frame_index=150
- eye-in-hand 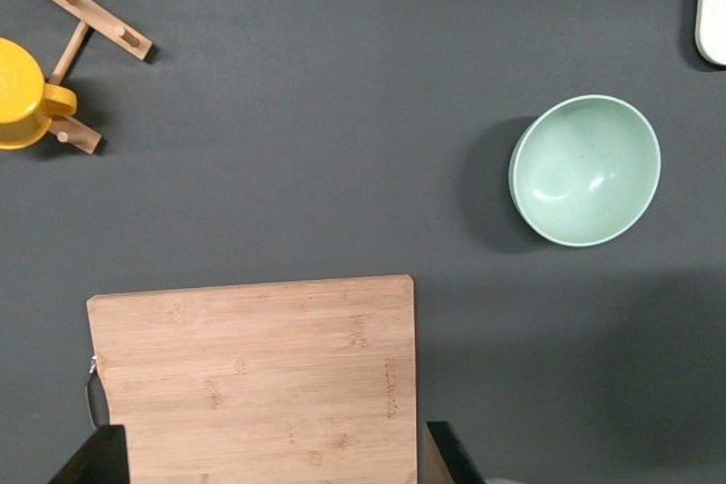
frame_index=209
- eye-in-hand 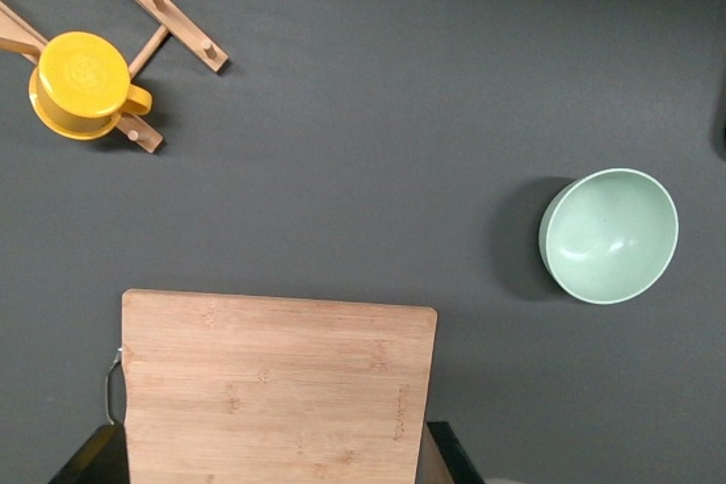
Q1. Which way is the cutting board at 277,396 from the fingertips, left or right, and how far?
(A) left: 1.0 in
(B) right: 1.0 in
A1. (A)

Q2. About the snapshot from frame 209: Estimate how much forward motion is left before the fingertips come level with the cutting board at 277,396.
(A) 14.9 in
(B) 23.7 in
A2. (A)

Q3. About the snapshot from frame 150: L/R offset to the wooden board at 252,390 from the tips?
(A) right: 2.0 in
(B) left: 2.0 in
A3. (B)

